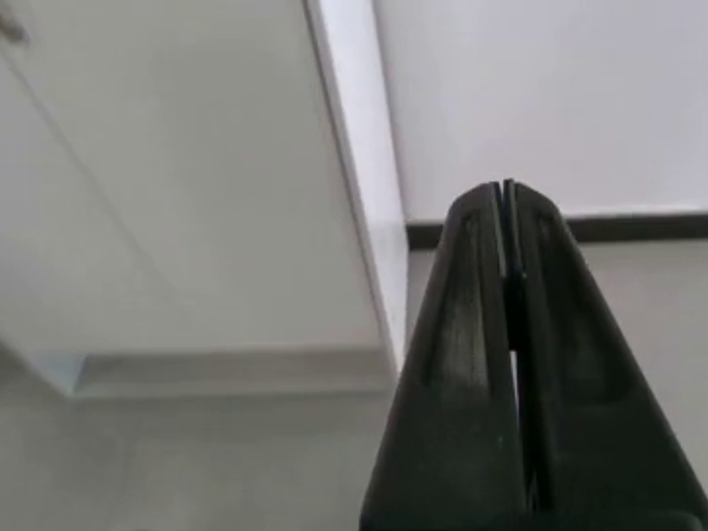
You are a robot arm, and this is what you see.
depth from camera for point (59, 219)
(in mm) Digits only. 880
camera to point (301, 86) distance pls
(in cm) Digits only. 65.7
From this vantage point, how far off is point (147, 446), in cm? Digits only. 115.1
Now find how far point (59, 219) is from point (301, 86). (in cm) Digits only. 40.6
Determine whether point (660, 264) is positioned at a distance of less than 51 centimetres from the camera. no
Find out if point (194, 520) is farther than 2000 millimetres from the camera no
